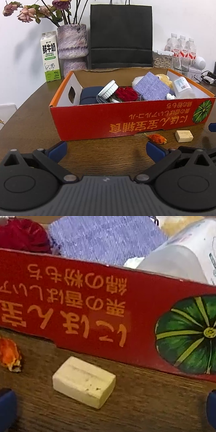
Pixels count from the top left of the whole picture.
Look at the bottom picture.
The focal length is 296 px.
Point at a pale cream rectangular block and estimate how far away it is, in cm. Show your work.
Position in the image: (83, 382)
Opposite edges: (57, 370), (110, 394)
Apparent span = √((110 - 57)² + (394 - 370)²) = 58 px
Physical span ≈ 3.4 cm
Distance = focal length × physical span / apparent span = 296 × 3.4 / 58 = 17.4 cm
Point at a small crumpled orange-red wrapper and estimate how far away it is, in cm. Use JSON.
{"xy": [8, 353], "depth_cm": 17.8}
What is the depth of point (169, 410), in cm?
16.6
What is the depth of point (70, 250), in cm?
23.7
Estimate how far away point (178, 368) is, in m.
0.18
